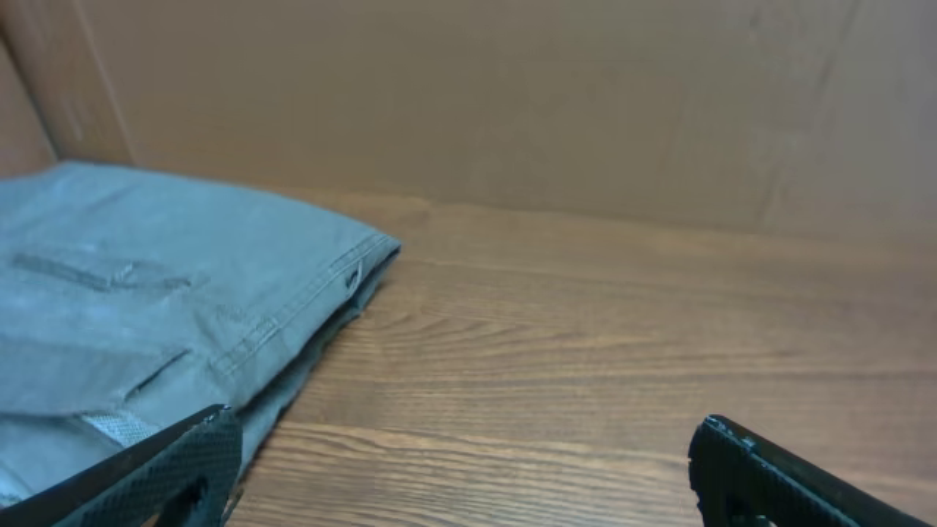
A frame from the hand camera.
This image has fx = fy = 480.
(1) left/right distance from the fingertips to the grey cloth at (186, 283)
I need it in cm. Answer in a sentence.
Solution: The left/right displacement of the grey cloth at (186, 283) relative to the tool tip is 17.8 cm left.
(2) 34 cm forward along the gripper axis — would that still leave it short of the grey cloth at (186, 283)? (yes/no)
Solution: no
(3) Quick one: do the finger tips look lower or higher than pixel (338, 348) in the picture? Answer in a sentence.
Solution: In the picture, the finger tips appear lower than pixel (338, 348).
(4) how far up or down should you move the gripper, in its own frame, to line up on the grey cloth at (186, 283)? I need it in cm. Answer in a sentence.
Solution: The TCP, moving up or down in the gripper frame to center on the grey cloth at (186, 283), needs to go 6.9 cm down.
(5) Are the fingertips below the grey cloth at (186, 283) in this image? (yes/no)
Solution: Yes.
